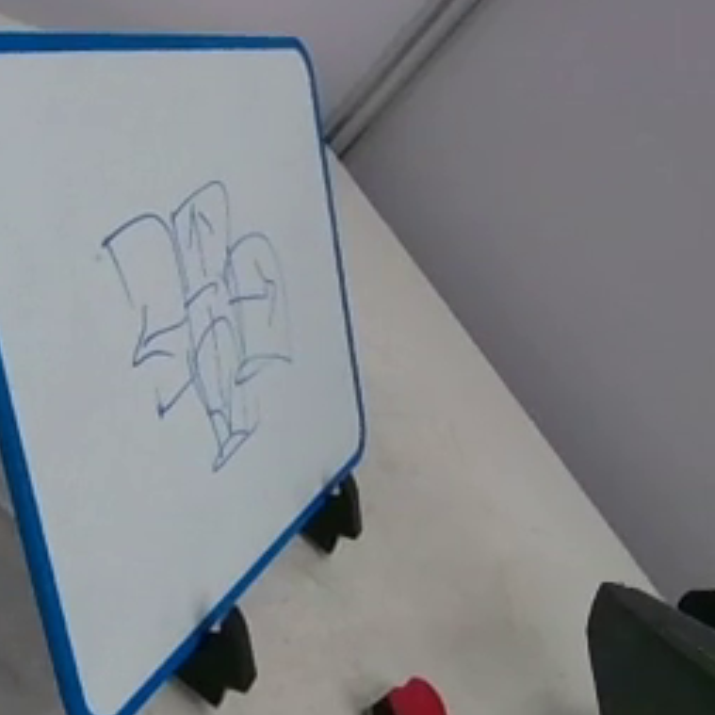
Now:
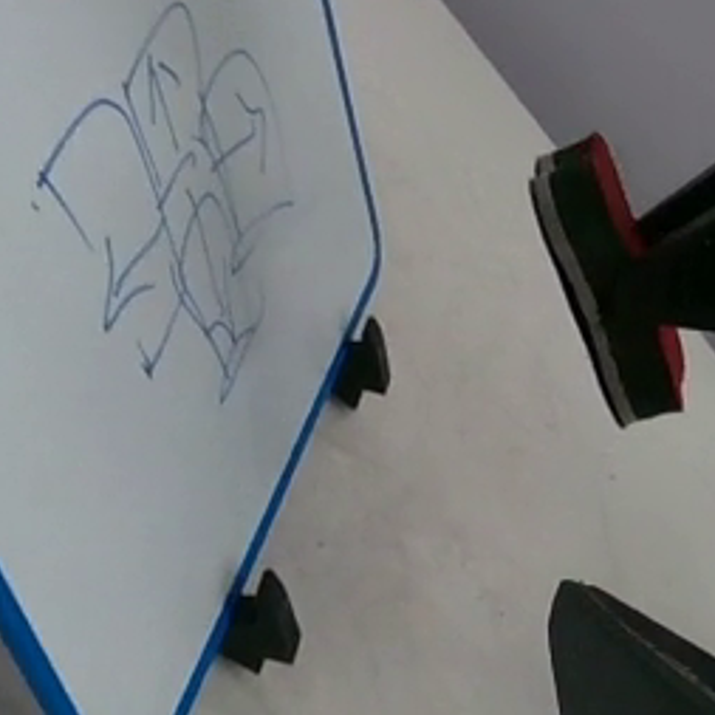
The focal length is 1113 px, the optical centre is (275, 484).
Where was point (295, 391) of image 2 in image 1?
[278, 501]
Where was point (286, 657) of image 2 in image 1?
[242, 687]
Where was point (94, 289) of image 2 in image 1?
[129, 334]
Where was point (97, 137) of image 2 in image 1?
[147, 236]
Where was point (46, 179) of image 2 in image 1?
[108, 245]
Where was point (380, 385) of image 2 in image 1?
[352, 532]
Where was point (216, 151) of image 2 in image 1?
[234, 292]
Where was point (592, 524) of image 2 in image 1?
[537, 703]
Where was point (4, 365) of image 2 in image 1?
[60, 346]
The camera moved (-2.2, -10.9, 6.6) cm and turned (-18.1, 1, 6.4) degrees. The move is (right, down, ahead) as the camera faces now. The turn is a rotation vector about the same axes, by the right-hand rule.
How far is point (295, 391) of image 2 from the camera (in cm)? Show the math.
Match in image 1: (278, 501)
Lens distortion: small
Without the rotation = (278, 501) rotated by (18.1, -1, -6.4) degrees = (240, 140)
Parallax in y = 140 - 391 = -251 px
Pixels from centre = 140 - 484 = -344 px
Depth = (focal length * move down - pixels from centre * move ahead) / parallax = (1113 * (-10.9) - (-344) * 6.6) / (-251) = (-12131.7 - (-2270.4)) / (-251) = -9861.3 / (-251) = 39.3 cm
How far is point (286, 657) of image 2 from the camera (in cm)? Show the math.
Match in image 1: (242, 687)
Lens distortion: small
Without the rotation = (242, 687) rotated by (18.1, -1, -6.4) degrees = (226, 337)
Parallax in y = 337 - 657 = -320 px
Pixels from centre = 337 - 484 = -147 px
Depth = (focal length * move down - pixels from centre * move ahead) / parallax = (1113 * (-10.9) - (-147) * 6.6) / (-320) = (-12131.7 - (-970.2)) / (-320) = -11161.5 / (-320) = 34.9 cm
